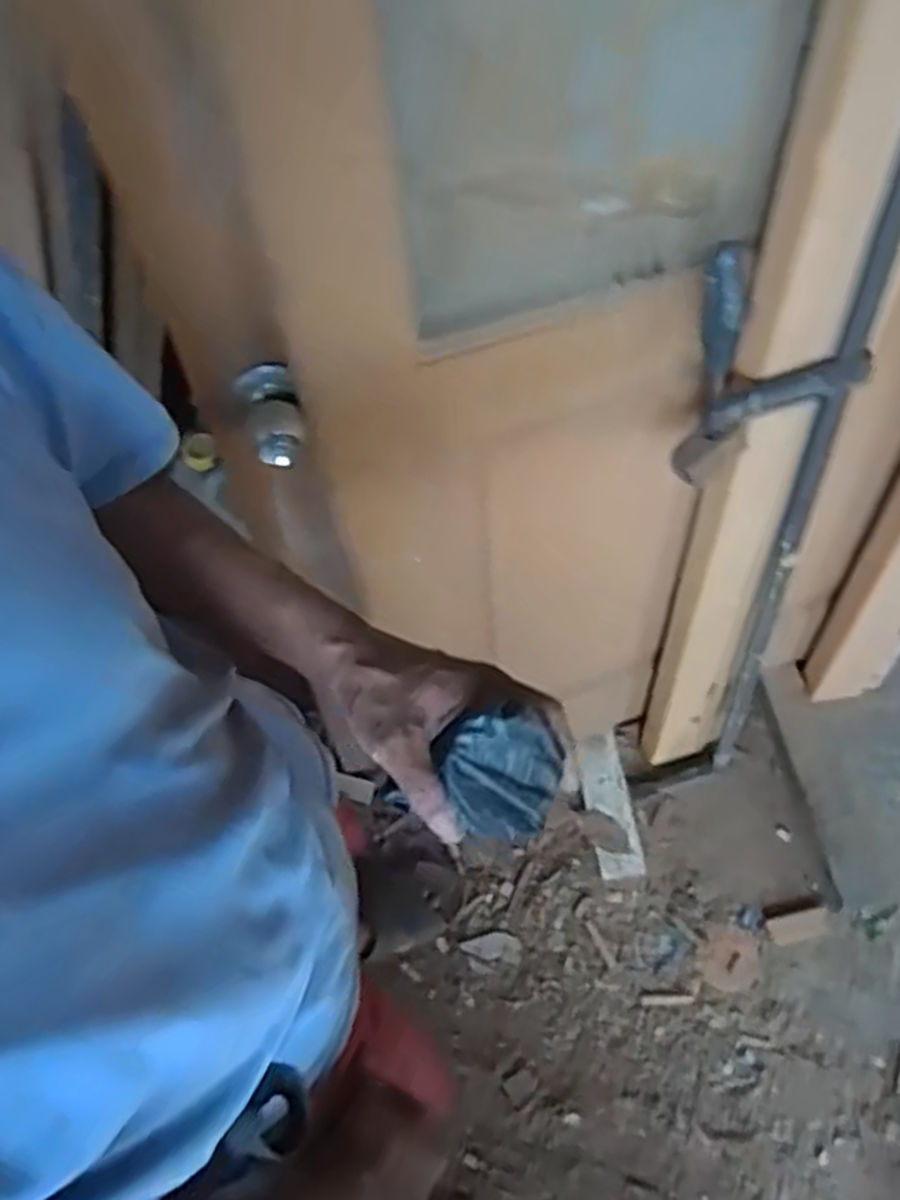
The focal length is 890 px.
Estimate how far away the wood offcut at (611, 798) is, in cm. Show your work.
Endpoints: (592, 735), (627, 883)
Actual span ~ 24.5 cm
Span in the image = sqrt((627 - 592)**2 + (883 - 735)**2) = 152 px
Depth = focal length * actual span / span in the image = 890 * 24.5 / 152 = 143.5 cm
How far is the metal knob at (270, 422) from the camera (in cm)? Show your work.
Endpoints: (256, 365), (293, 467)
Actual span ~ 9.3 cm
Span in the image = sqrt((293 - 256)**2 + (467 - 365)**2) = 109 px
Depth = focal length * actual span / span in the image = 890 * 9.3 / 109 = 75.9 cm
